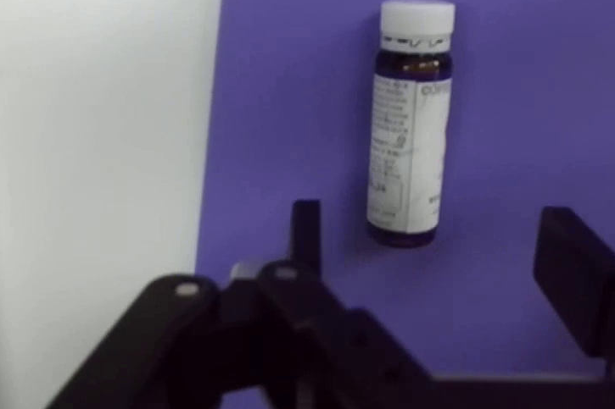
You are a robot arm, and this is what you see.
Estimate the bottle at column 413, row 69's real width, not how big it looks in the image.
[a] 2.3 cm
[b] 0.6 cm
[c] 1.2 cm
[a]
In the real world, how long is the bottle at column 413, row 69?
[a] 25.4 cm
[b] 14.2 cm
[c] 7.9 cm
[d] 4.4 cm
[c]
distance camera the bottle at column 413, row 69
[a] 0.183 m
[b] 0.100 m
[a]
